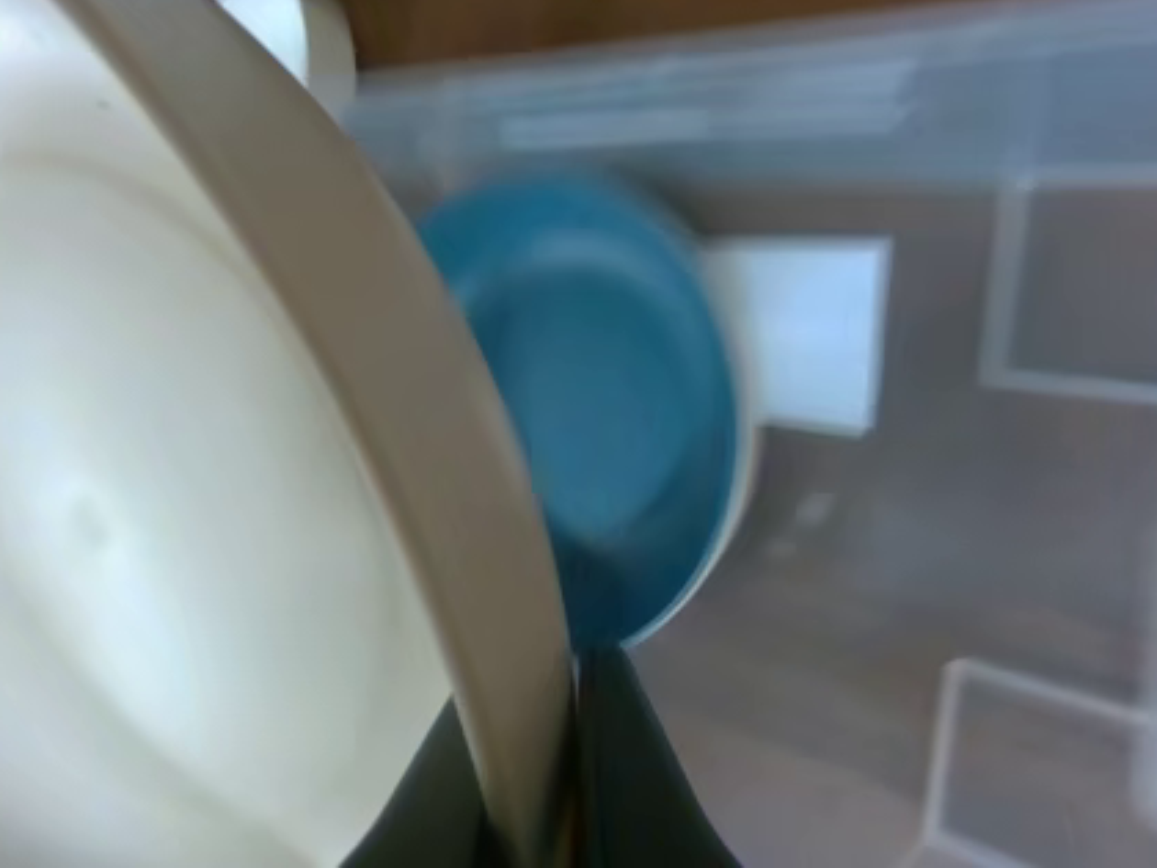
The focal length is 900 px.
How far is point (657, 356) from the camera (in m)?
0.382
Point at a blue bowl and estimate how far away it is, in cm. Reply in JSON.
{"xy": [560, 249], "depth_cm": 39.5}
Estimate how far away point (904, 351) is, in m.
0.333
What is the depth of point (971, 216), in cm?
31.7
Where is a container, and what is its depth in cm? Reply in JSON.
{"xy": [1031, 648], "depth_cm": 30.8}
